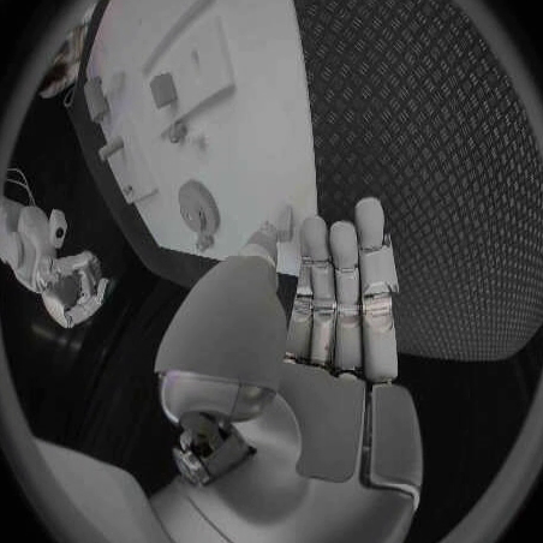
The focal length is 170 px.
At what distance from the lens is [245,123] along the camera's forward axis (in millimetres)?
107

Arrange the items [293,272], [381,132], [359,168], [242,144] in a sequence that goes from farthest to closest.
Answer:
1. [293,272]
2. [242,144]
3. [359,168]
4. [381,132]

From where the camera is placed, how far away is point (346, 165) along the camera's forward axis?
0.101m

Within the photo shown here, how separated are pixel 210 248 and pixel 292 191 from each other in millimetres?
152

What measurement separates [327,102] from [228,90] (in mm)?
73

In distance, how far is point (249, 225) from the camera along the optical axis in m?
0.175

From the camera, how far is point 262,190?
14.2 centimetres

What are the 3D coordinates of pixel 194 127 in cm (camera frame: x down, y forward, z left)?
(-10.9, 12.1, 7.5)

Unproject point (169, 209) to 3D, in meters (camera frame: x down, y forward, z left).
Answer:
(-0.077, 0.219, 0.160)

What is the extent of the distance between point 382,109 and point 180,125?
16.6 centimetres

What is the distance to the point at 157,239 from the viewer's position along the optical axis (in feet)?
1.015

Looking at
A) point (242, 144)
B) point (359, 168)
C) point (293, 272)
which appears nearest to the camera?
point (359, 168)

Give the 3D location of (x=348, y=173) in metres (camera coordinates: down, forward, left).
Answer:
(-0.059, 0.104, -0.057)

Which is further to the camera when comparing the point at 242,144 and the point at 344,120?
the point at 242,144

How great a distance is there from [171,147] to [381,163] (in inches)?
8.06

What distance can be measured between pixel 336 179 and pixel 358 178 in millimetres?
17

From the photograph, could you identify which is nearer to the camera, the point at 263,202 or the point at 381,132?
the point at 381,132

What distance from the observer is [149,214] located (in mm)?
256

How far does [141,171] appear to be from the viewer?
0.182 m

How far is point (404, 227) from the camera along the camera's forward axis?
4.10 inches

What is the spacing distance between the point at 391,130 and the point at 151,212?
348 mm

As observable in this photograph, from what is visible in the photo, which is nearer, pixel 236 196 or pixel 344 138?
pixel 344 138

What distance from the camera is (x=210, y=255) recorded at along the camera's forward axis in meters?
0.248
